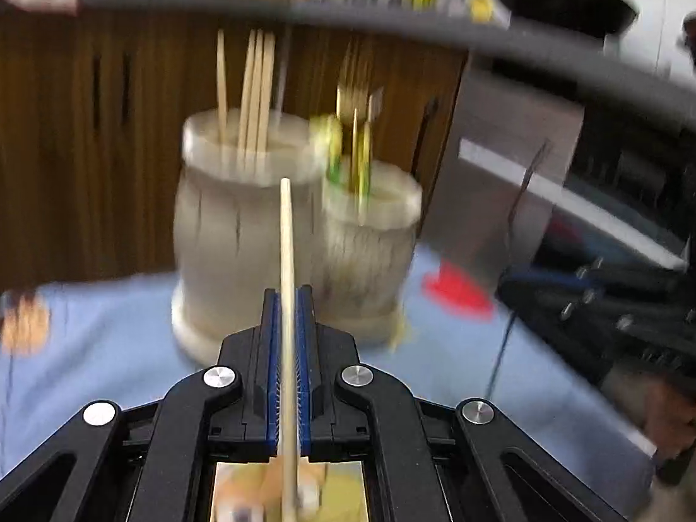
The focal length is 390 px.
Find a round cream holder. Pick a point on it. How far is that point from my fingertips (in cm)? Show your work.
Where the fingertips would meet: at (289, 307), depth ≈ 13.1 cm
Round cream holder: at (228, 191), depth ≈ 19.6 cm
Ahead = object depth - fingertip depth = 19.6 - 13.1 = 6.5 cm
Right of the fingertips ≈ -3.1 cm
Down from the fingertips ≈ -4.2 cm
Distance = √(ahead² + right² + down²) = √(6.5² + (-3.1)² + (-4.2)²) = 8.3 cm
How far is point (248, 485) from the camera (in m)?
0.176
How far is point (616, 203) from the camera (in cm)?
35.1
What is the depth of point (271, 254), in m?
0.205
